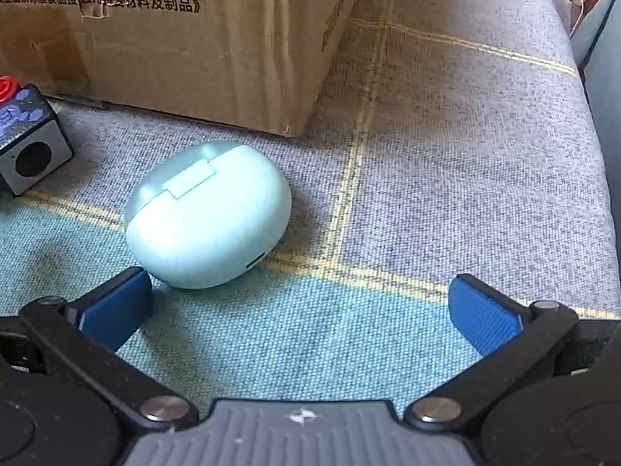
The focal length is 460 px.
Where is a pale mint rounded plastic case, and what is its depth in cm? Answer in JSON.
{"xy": [210, 220], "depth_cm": 14.2}
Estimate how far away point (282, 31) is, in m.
0.145
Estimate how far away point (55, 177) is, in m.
0.178
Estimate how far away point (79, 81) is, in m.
0.187
